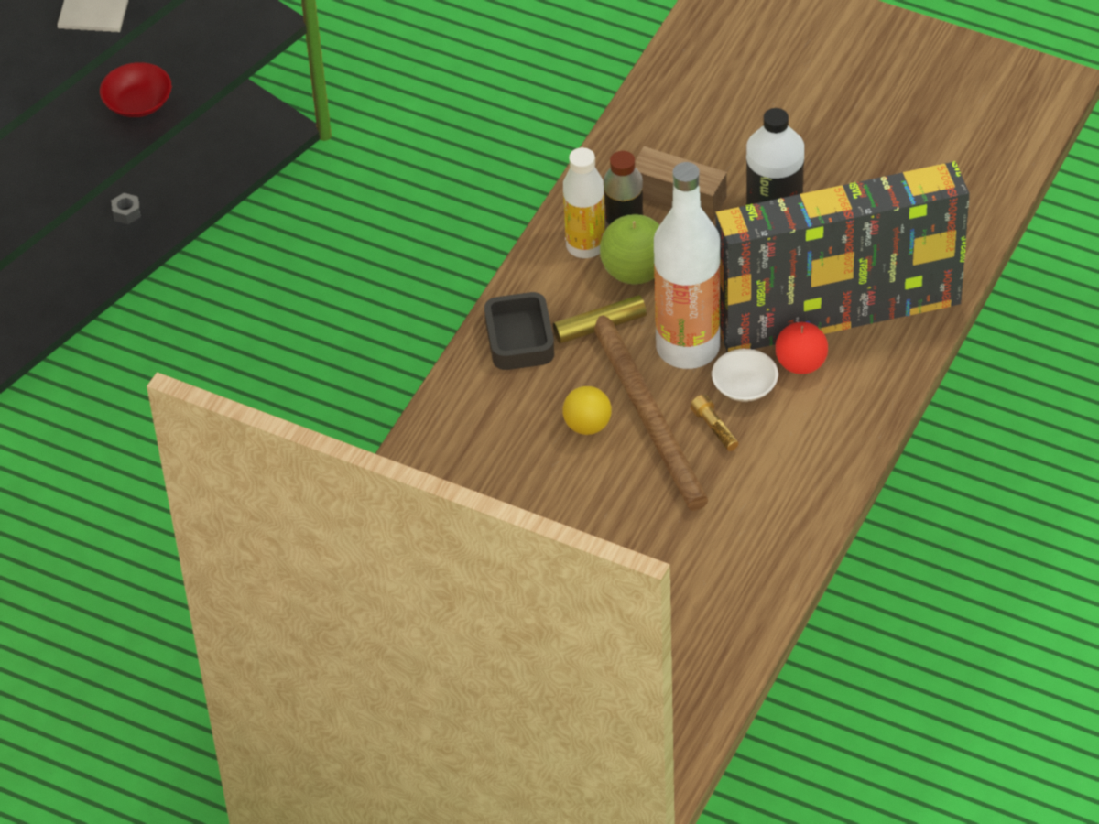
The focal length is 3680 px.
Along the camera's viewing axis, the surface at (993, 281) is 4.45 meters out.
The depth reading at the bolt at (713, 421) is 4.29 meters.
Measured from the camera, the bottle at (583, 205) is 4.41 meters away.
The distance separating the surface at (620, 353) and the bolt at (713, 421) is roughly 0.15 meters.
